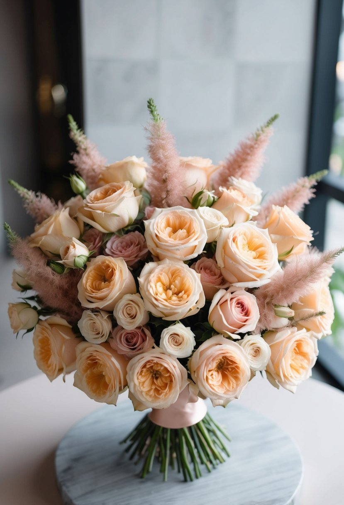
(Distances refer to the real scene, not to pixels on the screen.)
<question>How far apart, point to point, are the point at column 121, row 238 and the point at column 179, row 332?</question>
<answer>I'd say 14.7 centimeters.</answer>
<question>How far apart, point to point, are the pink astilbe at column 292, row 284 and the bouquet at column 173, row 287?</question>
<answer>I'd say 14.1 centimeters.</answer>
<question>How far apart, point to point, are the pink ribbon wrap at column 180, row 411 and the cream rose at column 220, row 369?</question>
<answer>I'd say 14.1 centimeters.</answer>
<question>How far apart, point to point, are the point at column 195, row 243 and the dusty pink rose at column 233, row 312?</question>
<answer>I'd say 8.8 centimeters.</answer>
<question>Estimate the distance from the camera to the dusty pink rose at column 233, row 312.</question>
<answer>It's roughly 90.1 centimeters from the lens.</answer>
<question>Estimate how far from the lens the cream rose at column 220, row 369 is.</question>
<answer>92.7 centimeters or so.</answer>
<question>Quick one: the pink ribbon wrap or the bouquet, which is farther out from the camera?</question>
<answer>That would be the pink ribbon wrap.</answer>
